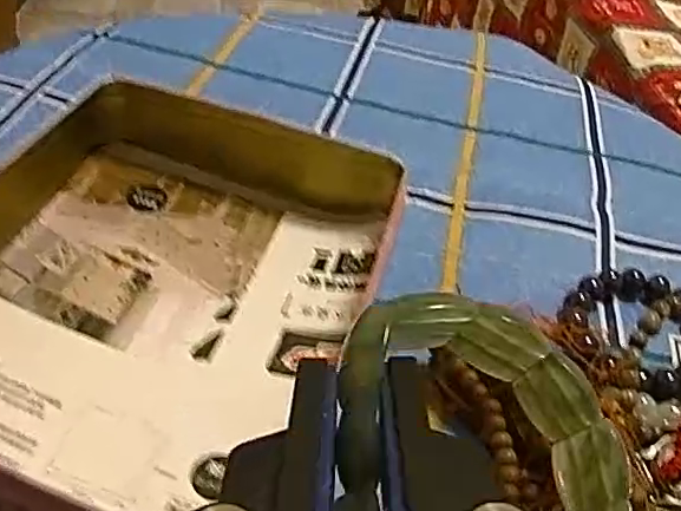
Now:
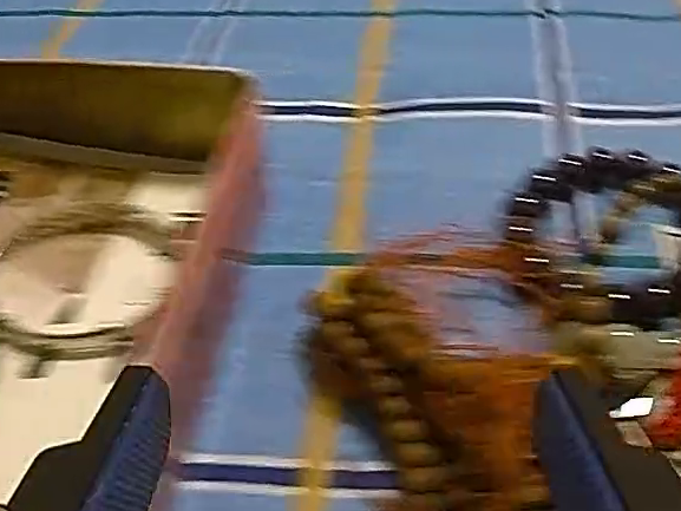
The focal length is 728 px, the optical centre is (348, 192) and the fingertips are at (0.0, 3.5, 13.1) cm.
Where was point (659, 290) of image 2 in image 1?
[672, 376]
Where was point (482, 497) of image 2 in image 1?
[552, 490]
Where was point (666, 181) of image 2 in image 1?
[680, 301]
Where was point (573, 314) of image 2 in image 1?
[614, 381]
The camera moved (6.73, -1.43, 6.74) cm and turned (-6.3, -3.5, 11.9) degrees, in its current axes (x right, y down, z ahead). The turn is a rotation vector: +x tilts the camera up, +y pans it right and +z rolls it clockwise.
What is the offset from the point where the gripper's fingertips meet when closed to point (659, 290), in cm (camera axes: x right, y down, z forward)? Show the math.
Same point in image 1: (672, 376)
Lens distortion: too large to triangulate
Depth by eye ≈ 20.8 cm
Right of the camera ≈ 9.5 cm
Down from the camera ≈ 3.0 cm
Offset = (right, down, depth) − fingertips = (9.5, 3.0, 20.8) − (0.0, 3.5, 13.1) = (9.5, -0.5, 7.7) cm
Between the fingers? no
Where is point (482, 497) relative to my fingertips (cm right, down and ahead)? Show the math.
Same point in image 1: (552, 490)
Lens distortion: too large to triangulate
Depth by eye ≈ 15.7 cm
Right of the camera ≈ 3.1 cm
Down from the camera ≈ 7.1 cm
Offset = (right, down, depth) − fingertips = (3.1, 7.1, 15.7) − (0.0, 3.5, 13.1) = (3.1, 3.6, 2.6) cm
Between the fingers? no
